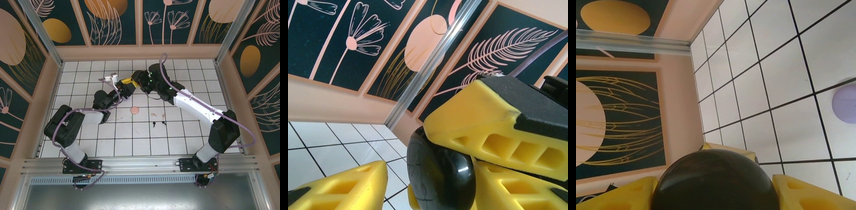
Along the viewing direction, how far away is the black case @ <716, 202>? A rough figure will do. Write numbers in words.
seventy-four millimetres
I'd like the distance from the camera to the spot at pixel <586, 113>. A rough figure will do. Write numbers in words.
six hundred four millimetres
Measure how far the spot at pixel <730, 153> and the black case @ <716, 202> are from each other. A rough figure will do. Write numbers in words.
twenty millimetres
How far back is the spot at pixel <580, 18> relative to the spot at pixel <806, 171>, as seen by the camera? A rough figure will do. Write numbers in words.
two hundred twenty-two millimetres
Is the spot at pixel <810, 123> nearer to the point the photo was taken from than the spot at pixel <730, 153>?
no
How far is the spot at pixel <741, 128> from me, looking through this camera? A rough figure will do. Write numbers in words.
five hundred four millimetres
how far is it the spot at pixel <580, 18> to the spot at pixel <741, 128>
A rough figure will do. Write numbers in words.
five hundred sixteen millimetres
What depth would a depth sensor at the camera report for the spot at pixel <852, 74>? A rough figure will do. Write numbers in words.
two hundred eighty-seven millimetres
